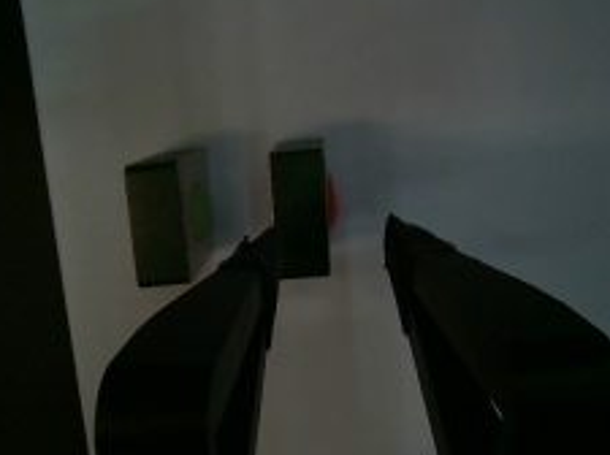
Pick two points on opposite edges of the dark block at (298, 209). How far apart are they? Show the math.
Real size ≈ 1.9 cm
Endpoints: (276, 211), (327, 207)
Apparent size = √((327 − 276)² + (211 − 207)²) = 51 px
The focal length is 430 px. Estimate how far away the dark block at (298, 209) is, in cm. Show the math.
Depth = focal length × real size ÷ apparent size = 430 × 1.9 ÷ 51 = 16.0 cm
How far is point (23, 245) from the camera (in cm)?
20.4
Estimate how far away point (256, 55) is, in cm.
18.6
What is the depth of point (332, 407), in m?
0.21
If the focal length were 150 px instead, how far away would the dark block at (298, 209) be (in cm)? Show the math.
Depth = focal length × real size ÷ apparent size = 150 × 1.9 ÷ 51 = 5.6 cm
